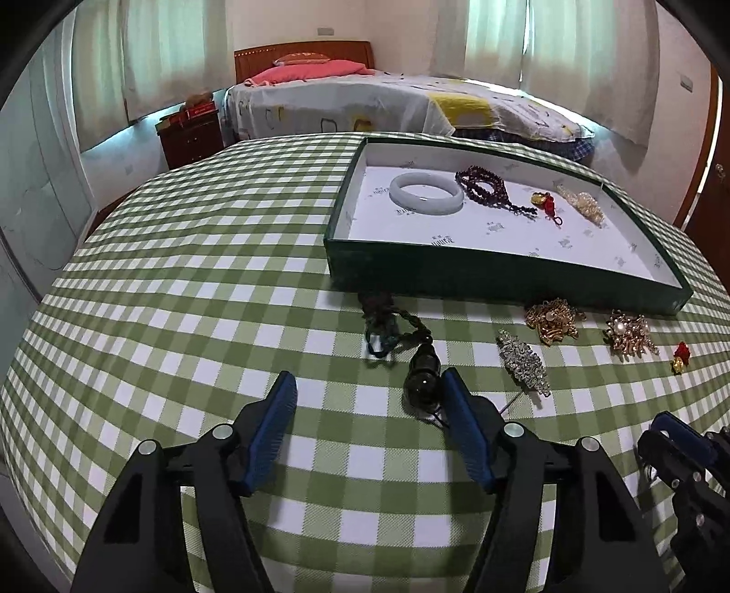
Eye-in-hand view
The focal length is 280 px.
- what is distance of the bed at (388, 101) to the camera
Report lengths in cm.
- Estimated at 53.9 cm.
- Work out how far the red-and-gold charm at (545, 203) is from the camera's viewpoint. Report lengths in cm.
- Around 23.8 cm.
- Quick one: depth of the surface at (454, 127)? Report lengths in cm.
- 48.5 cm from the camera.
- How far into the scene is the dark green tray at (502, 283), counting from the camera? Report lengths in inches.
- Around 5.8 in.
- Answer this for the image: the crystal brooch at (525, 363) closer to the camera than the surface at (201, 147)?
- yes
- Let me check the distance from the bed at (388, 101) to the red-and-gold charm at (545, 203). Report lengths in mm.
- I'd say 507 mm.
